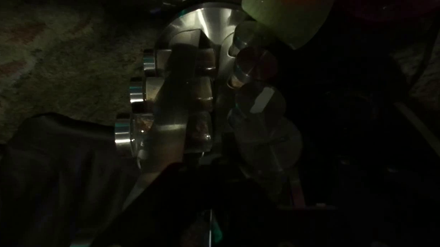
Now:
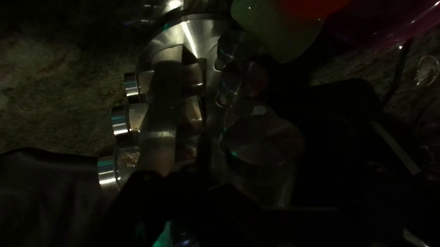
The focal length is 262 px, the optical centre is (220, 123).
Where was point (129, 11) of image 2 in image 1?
out of view
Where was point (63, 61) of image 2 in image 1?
[88, 23]
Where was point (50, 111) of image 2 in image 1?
[74, 75]
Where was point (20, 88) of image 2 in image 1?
[47, 50]
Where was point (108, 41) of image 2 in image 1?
[131, 3]
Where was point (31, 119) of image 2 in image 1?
[56, 83]
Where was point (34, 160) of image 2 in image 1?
[56, 126]
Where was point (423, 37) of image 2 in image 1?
out of view
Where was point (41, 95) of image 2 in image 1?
[66, 58]
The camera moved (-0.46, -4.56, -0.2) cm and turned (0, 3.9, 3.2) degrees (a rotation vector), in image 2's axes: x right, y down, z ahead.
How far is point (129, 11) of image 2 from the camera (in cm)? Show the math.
Match in image 1: out of view, so can't triangulate
Depth ≈ 31.7 cm
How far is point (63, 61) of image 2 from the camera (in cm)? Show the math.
Match in image 1: (88, 23)
Lens distortion: small
Corrected for the turn = (88, 23) rotated by (0, -3.9, -3.2) degrees = (59, 27)
Shift in y = 27 - 61 = -34 px
Pixels from centre = 27 - 123 = -96 px
Depth = (focal length · move down - pixels from centre · move ahead) / shift = (262 · (-4.56) - (-96) · (-0.2)) / (-34) = (-1194.72 - 19.2) / (-34) = -1213.92 / (-34) = 35.7 cm
